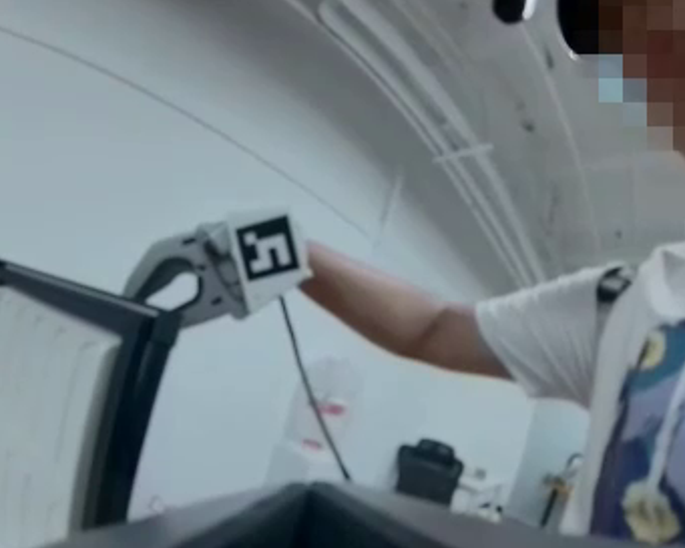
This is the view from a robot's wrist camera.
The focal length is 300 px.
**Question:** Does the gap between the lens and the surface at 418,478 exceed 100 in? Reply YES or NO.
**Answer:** NO

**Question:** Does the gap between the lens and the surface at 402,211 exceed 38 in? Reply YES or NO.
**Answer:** YES

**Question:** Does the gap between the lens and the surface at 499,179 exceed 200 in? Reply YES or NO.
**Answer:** NO

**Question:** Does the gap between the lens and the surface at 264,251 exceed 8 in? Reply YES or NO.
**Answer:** YES

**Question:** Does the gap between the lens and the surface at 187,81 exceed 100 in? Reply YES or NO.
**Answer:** NO

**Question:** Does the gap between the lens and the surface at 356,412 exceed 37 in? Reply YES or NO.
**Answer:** YES

